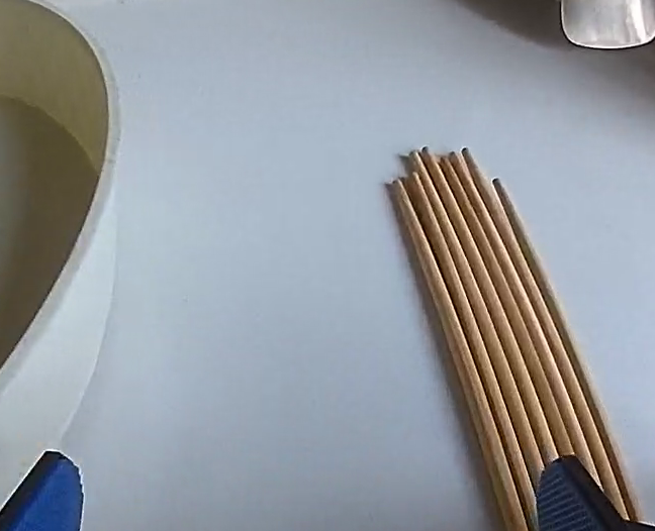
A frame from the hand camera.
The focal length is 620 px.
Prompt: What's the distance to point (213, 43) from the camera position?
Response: 36 centimetres

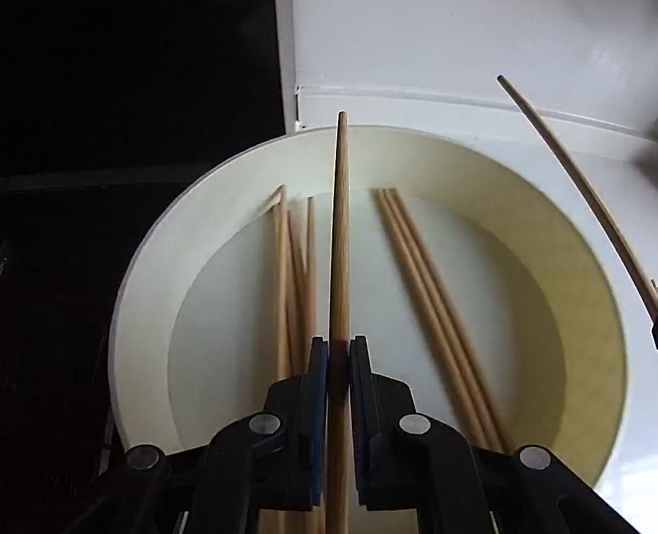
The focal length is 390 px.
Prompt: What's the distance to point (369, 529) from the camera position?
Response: 18 centimetres

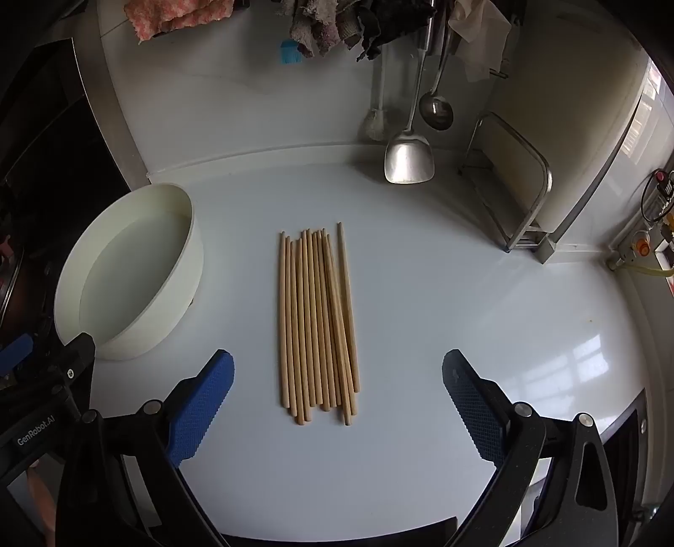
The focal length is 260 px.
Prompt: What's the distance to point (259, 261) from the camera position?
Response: 35 centimetres

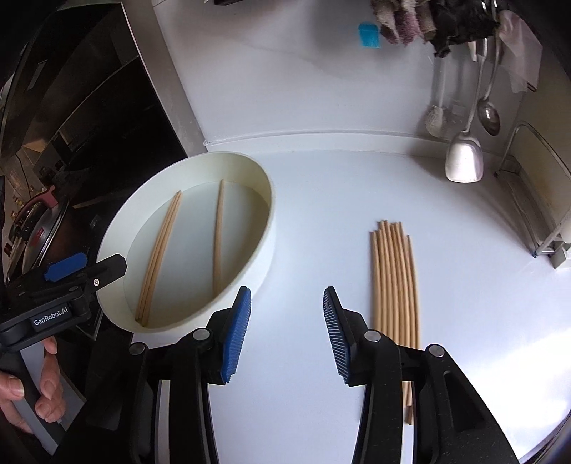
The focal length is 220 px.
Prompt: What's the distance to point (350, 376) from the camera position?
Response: 6 centimetres

